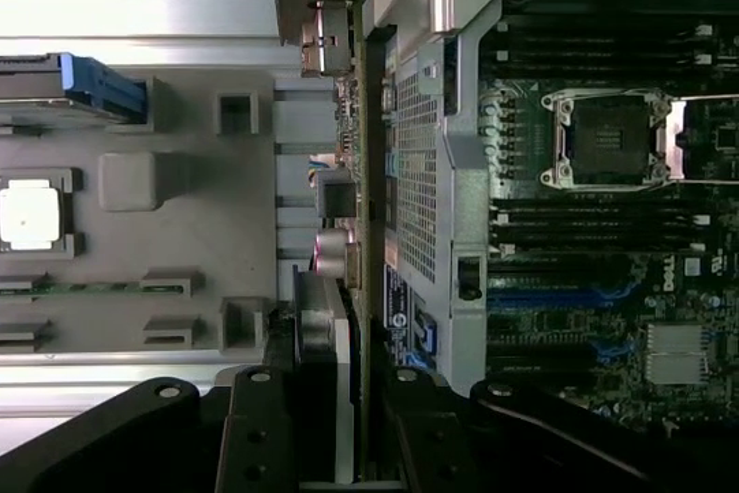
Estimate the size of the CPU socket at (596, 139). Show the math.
Physical span ≈ 7.9 cm
Edges: (555, 139), (663, 141)
Span in pixels = √((663 - 555)² + (141 - 139)²) = 108 px
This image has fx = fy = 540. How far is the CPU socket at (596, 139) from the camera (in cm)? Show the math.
Depth = focal length · physical span / span in pixels = 540 · 7.9 / 108 = 39.5 cm
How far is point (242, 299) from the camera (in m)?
0.395
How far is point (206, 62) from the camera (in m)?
0.402
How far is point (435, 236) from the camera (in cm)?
26.9
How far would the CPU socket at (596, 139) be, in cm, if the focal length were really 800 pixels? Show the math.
Depth = focal length · physical span / span in pixels = 800 · 7.9 / 108 = 58.5 cm
